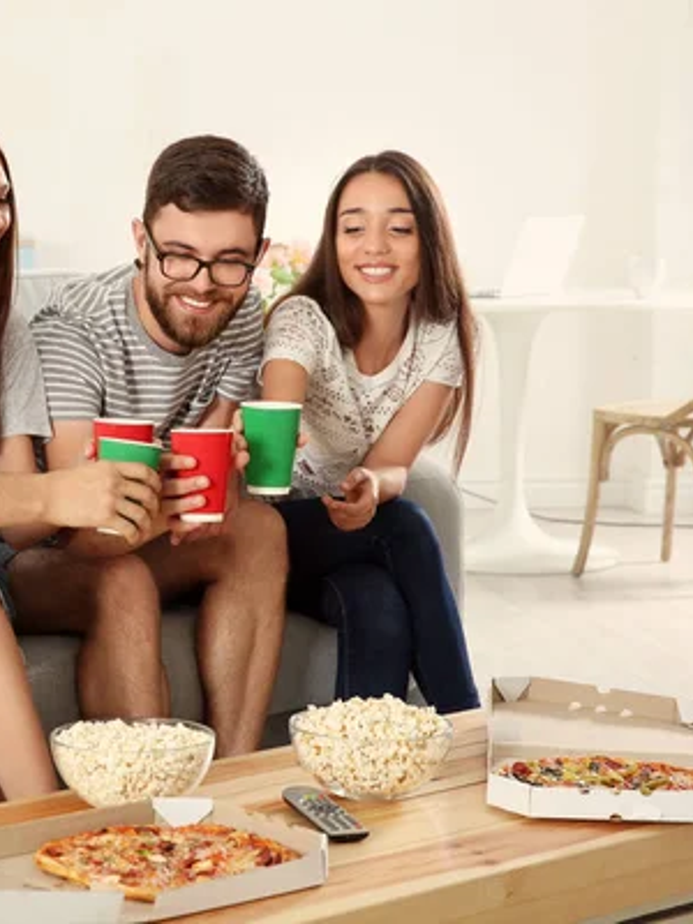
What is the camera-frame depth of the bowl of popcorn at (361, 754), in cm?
182.3
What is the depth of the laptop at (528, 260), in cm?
515.2
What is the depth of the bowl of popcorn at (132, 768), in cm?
178.7
